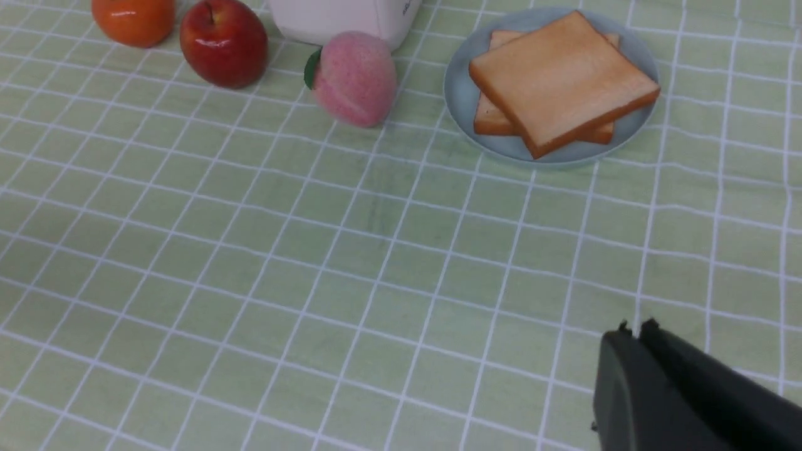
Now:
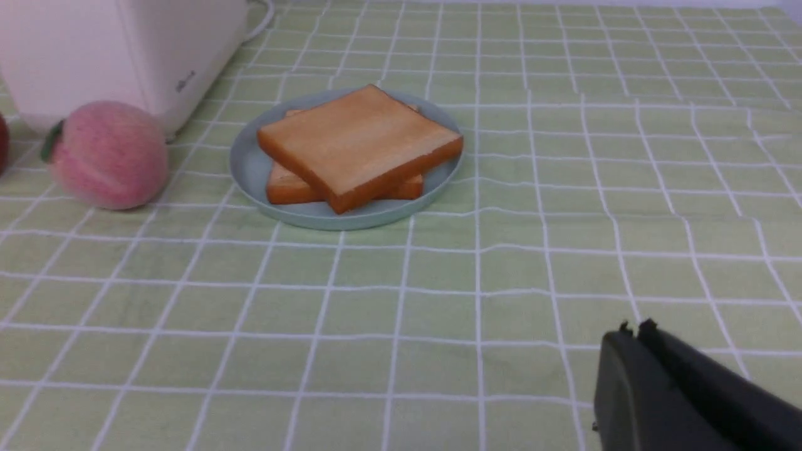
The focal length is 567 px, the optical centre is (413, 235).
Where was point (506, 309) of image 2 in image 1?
[667, 268]
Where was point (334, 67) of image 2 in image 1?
out of view
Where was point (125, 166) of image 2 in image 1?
[368, 98]
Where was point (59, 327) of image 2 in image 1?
[327, 225]
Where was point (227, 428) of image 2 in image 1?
[446, 326]
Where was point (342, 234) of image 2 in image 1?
[534, 172]
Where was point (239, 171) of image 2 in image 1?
[450, 93]
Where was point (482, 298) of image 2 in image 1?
[648, 254]
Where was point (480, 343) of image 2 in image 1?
[639, 296]
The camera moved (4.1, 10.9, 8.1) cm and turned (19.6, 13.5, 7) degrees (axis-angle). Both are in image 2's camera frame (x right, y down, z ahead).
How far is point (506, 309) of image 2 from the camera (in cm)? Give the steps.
Match in image 1: (667, 268)
Lens distortion: small
Without the rotation = (667, 268) rotated by (-19.6, -13.5, -7) degrees = (545, 440)
Parallax in y = 440 − 309 = 131 px
Pixels from centre = 440 − 235 = 205 px
Depth = (focal length × move down − pixels from centre × move ahead) / parallax = (567 × 10.9 − 205 × 8.1) / 131 = (6180.3 − 1660.5) / 131 = 4519.8 / 131 = 34.5 cm
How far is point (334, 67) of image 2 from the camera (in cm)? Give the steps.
Match in image 1: out of view, so can't triangulate
Estimated depth ≈ 59.8 cm
